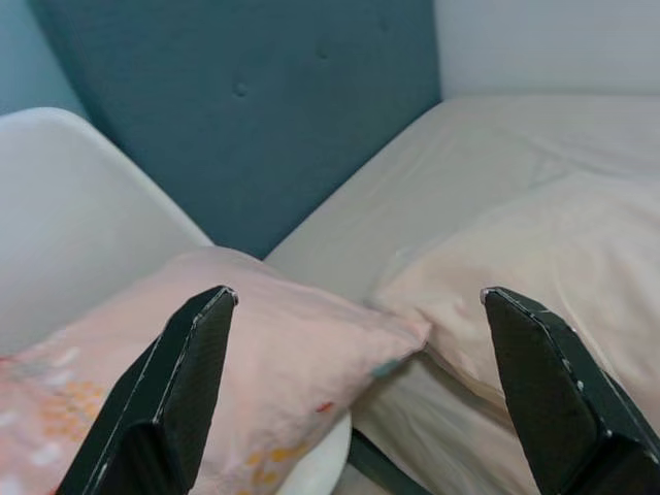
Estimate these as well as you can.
Q: distance between the pink patterned cushion seen at x=278, y=356 and the spot at x=374, y=292? I need it in centimeters. Answer in JSON. Answer: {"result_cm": 16.9}
I need to know which is nearer the camera, the spot at x=83, y=336 or the spot at x=424, y=210. Answer in JSON. Answer: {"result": "spot at x=83, y=336"}
Could you work out the distance between the spot at x=424, y=210 and the spot at x=541, y=284? I need it in centimeters. Answer in JSON. Answer: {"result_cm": 43.5}
Estimate how far from the lens the pink patterned cushion seen at x=278, y=356 is. I need it in centimeters. Answer in JSON. Answer: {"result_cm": 39.0}
Distance from the spot at x=39, y=366 to the spot at x=2, y=122? I need it in centimeters. Answer in JSON. Answer: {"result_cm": 31.5}
is the spot at x=39, y=366 closer than 18 cm to the camera
Answer in JSON. Answer: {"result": false}
Give the 3D distance separating the spot at x=188, y=451 and the spot at x=83, y=336. I need it in centimeters. Answer in JSON. Answer: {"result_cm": 41.1}
Pick the farther one: the spot at x=188, y=451 or the spot at x=2, y=122. Answer in JSON. Answer: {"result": "spot at x=2, y=122"}
